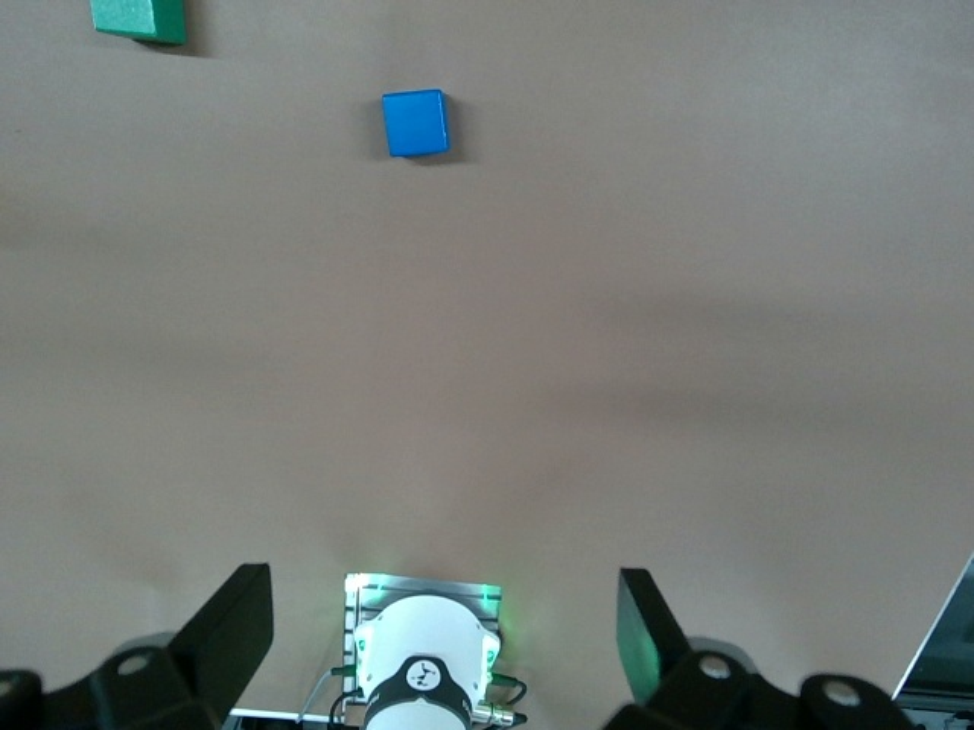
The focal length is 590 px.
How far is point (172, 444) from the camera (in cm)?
65.4
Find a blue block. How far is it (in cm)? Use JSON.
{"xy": [417, 130], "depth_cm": 49.3}
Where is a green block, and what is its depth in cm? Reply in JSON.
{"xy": [140, 23], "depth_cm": 46.0}
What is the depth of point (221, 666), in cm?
12.0
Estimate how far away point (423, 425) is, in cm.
64.7
